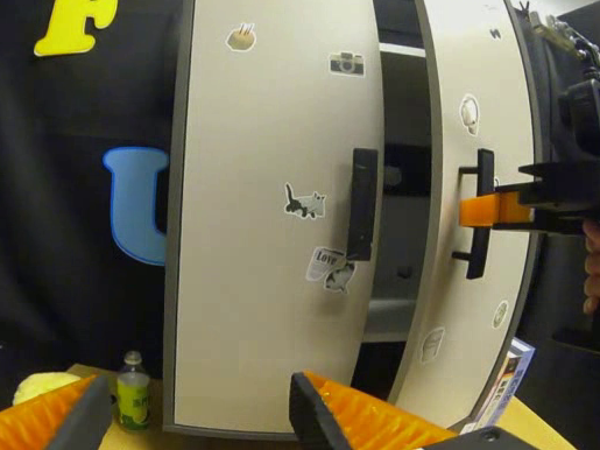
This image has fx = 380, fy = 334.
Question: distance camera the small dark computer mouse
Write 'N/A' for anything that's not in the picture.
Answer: N/A

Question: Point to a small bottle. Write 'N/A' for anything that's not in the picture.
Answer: (x=133, y=389)

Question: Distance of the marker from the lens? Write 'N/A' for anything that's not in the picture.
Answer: N/A

